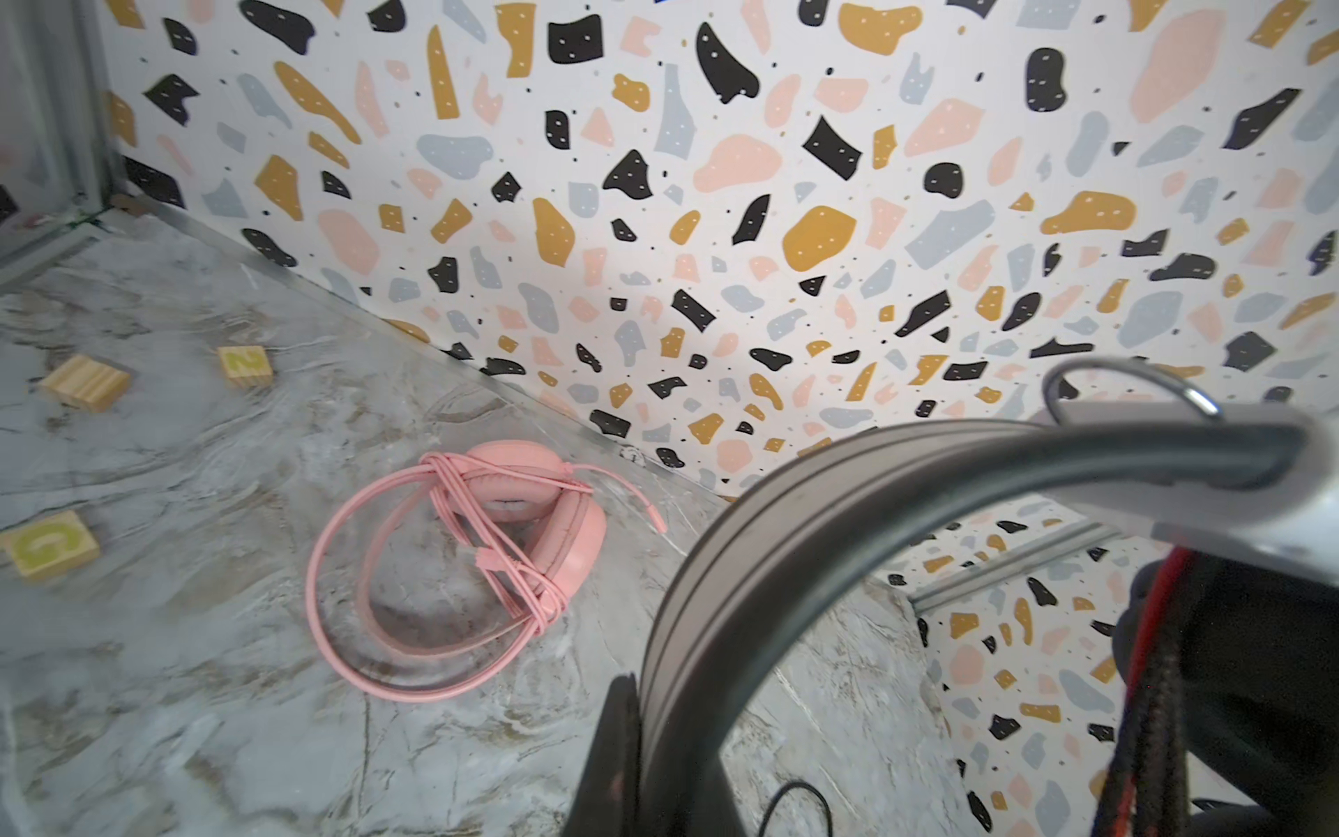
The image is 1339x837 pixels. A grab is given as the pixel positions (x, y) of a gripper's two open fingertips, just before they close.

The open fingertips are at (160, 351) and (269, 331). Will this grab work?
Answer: No

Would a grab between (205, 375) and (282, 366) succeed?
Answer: Yes

